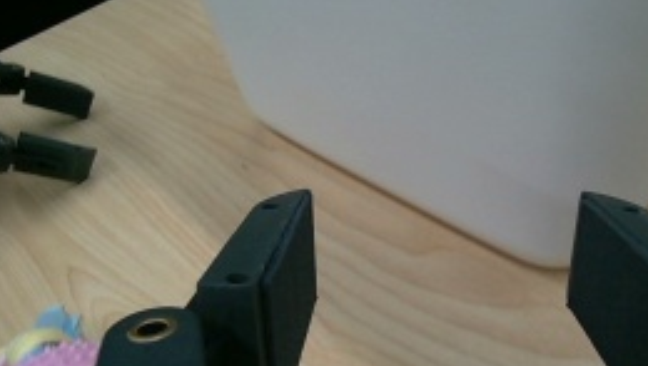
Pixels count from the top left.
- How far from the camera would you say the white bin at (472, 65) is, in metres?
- 0.174 m
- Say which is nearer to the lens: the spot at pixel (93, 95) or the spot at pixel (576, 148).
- the spot at pixel (576, 148)
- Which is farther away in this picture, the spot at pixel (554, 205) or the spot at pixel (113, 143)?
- the spot at pixel (113, 143)
